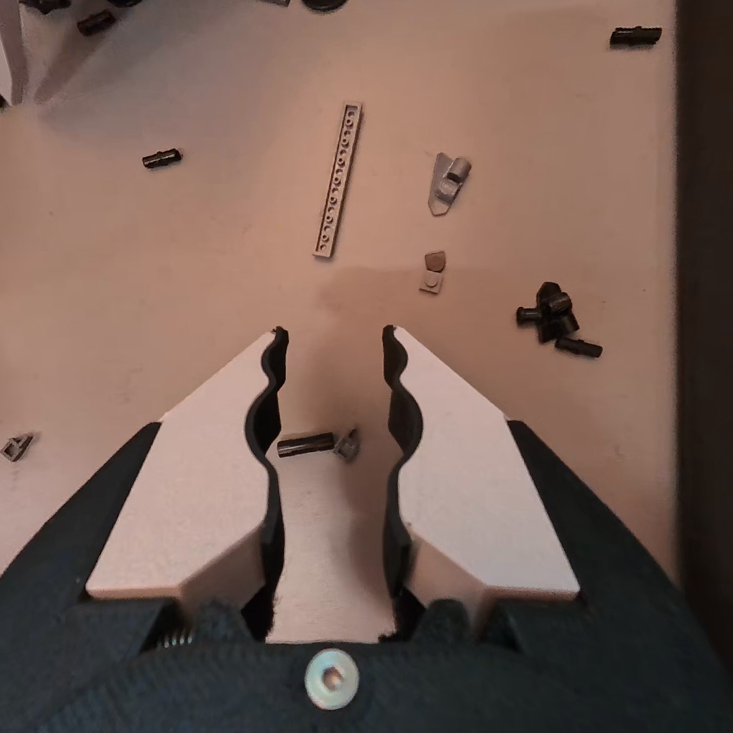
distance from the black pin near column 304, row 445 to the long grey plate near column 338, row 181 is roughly 4.4 inches
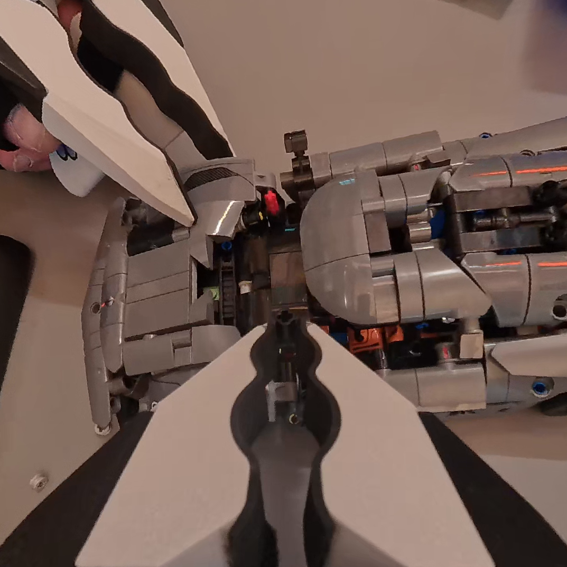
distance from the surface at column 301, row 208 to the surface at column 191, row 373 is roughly 3.5 inches
